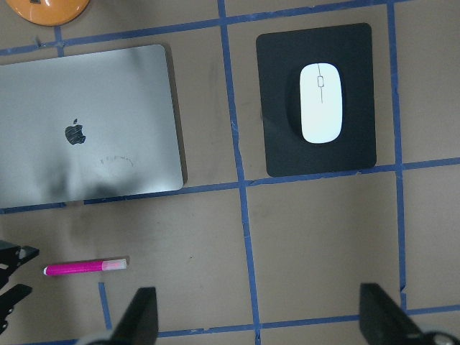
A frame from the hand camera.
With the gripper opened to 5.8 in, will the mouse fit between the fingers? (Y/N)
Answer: Y.
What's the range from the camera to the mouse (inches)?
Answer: 18.5
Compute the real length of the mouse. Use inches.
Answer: 4.5
